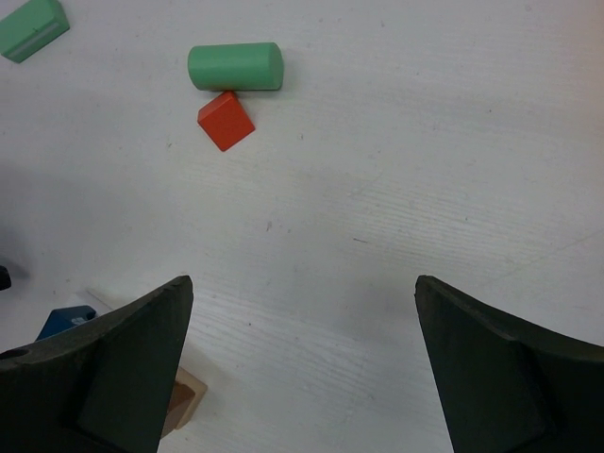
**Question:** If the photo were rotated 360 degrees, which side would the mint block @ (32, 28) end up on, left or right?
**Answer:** left

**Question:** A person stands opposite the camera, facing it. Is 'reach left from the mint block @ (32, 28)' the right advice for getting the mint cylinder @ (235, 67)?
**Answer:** yes

